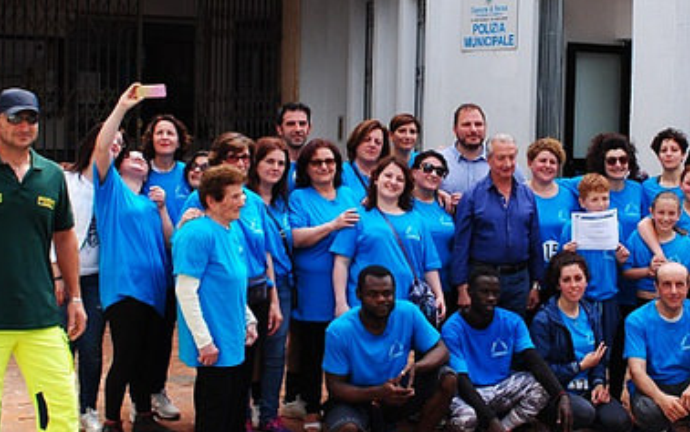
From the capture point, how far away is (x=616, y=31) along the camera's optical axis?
12.7 metres

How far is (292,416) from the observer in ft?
27.2

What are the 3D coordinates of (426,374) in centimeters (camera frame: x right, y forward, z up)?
(45, 720, -87)

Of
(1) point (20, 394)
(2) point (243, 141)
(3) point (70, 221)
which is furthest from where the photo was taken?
(1) point (20, 394)

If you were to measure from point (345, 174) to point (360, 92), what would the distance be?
226 inches

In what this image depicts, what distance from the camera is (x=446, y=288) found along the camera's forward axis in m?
8.03

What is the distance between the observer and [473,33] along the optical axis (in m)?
12.2

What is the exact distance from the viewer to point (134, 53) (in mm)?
14137

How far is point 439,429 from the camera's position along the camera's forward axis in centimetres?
790

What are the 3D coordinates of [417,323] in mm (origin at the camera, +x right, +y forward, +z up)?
(394, 7140, -588)

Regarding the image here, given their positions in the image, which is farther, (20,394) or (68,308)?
(20,394)

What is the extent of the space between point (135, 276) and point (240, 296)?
34.1 inches

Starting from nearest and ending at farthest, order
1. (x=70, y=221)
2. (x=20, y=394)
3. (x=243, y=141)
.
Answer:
(x=70, y=221) < (x=243, y=141) < (x=20, y=394)

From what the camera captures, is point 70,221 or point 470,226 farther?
point 470,226

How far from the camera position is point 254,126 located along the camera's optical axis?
14.4m

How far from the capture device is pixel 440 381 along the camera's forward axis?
7089 mm

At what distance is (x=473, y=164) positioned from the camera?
8399 mm

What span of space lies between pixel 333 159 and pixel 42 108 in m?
6.73

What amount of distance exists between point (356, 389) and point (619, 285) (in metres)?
2.15

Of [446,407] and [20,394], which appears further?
[20,394]

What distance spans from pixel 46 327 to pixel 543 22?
6.85 m

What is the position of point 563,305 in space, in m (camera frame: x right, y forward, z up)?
(1.28, 7.66, -0.53)

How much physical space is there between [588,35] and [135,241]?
6475 mm
